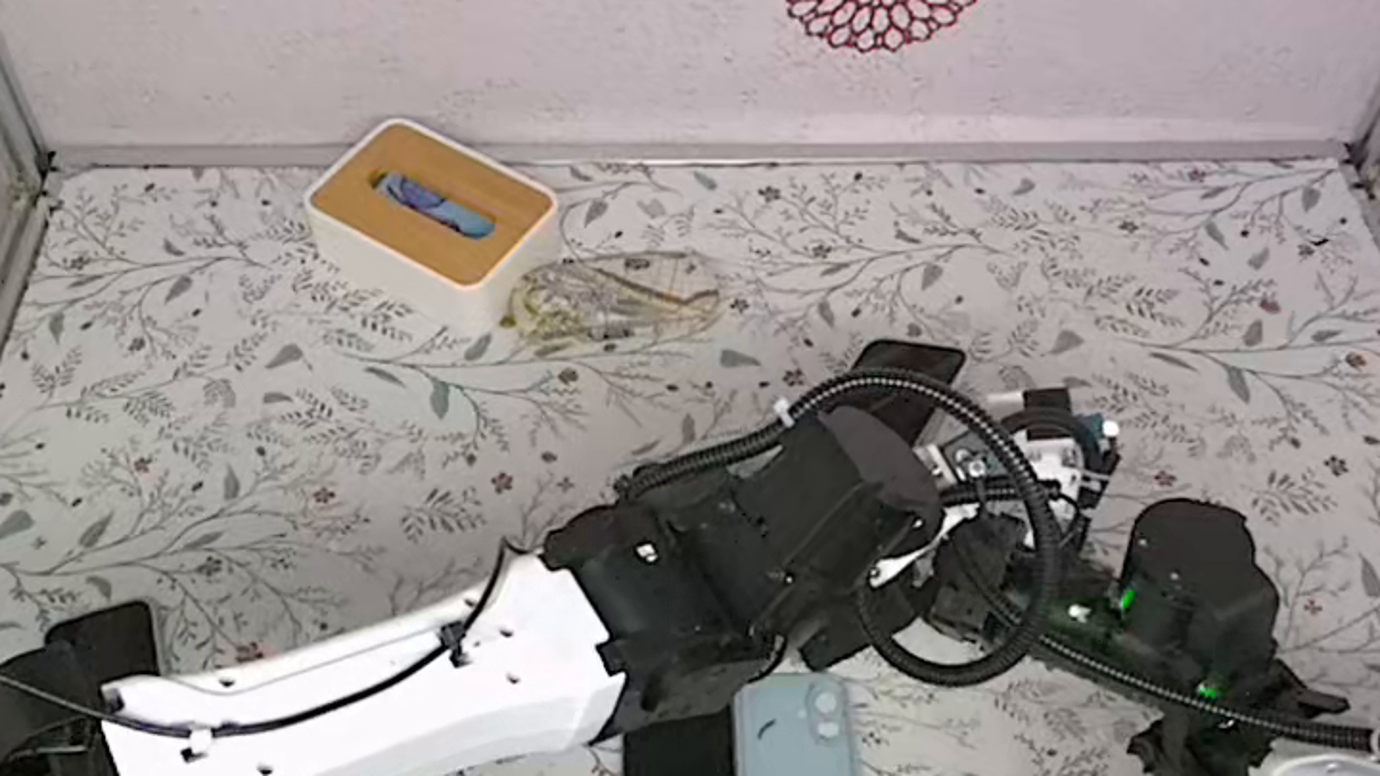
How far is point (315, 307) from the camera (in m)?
1.13
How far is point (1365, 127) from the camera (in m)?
1.26
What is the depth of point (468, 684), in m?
0.50
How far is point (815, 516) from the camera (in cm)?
56.8
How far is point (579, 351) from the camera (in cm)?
110.3
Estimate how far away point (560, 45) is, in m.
1.20
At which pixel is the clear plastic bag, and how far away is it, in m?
(581, 303), 1.100 m
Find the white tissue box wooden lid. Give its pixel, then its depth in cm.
(445, 234), 110.6 cm
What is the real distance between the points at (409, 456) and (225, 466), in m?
0.13
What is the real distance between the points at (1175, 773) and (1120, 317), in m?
0.51
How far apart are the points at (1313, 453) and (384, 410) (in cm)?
69.2
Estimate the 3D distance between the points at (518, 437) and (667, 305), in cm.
15.6
